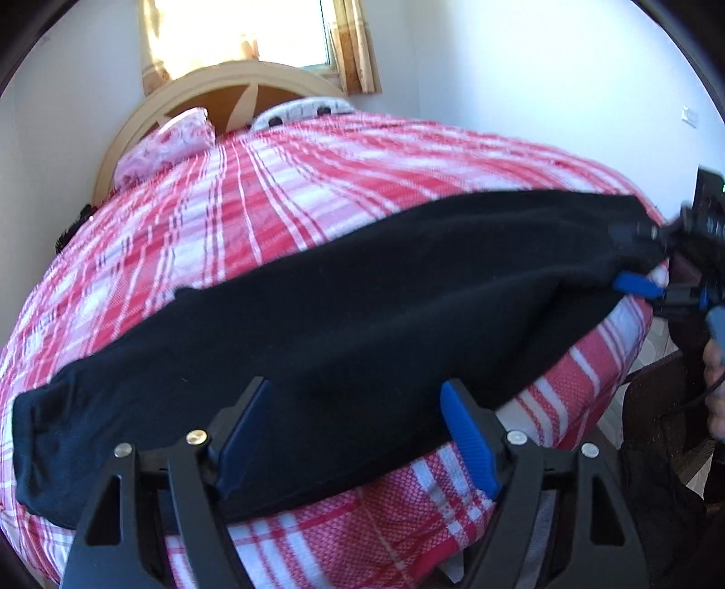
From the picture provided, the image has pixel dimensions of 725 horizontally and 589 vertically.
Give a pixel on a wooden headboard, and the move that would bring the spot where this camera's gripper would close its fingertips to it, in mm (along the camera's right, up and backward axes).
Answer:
(226, 86), offset (-768, 1383, -1004)

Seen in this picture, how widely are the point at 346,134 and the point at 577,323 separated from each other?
0.79m

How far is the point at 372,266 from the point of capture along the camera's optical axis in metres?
0.17

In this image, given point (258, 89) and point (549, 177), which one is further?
point (258, 89)

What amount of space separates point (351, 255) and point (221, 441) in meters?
0.14

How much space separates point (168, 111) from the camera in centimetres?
106.2

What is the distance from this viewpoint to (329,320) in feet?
0.51

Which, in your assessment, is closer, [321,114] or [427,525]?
[427,525]

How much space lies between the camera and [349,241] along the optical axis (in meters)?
0.18

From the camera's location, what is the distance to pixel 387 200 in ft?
0.81

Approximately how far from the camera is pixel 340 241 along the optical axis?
0.18m

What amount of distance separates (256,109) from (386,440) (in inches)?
74.55

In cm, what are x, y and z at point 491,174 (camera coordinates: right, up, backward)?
(16.1, 15.9, -27.0)

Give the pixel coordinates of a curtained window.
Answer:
[244, 32]

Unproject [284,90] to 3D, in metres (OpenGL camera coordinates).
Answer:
(-0.438, 1.388, -1.318)

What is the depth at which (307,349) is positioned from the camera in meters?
0.14

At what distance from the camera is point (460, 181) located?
25.8cm

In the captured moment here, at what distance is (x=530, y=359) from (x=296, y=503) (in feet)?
0.47

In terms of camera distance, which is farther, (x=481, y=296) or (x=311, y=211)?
(x=311, y=211)
